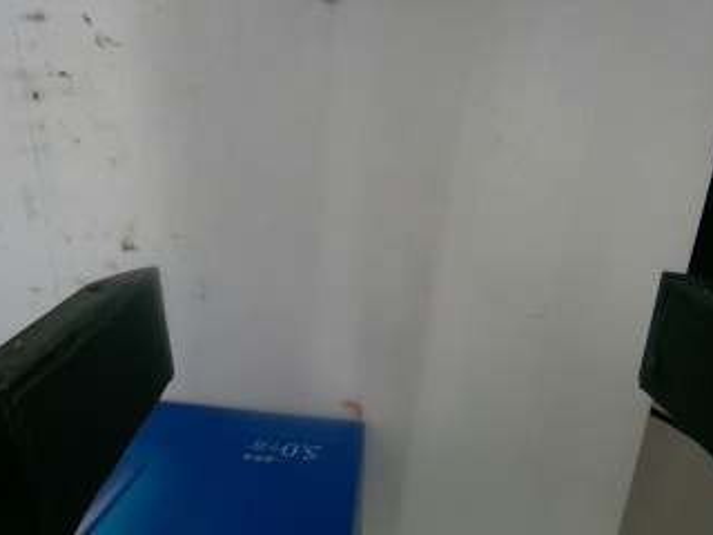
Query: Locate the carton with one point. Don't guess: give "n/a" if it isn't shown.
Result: (241, 469)
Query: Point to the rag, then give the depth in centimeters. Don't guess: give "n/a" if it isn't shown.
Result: n/a
